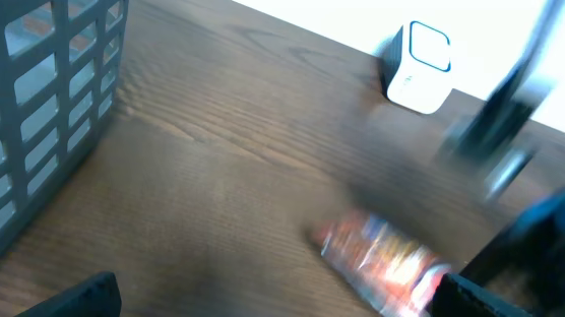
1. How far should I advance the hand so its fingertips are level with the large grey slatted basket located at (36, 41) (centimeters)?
6.6
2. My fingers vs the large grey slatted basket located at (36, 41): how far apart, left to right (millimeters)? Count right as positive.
-92
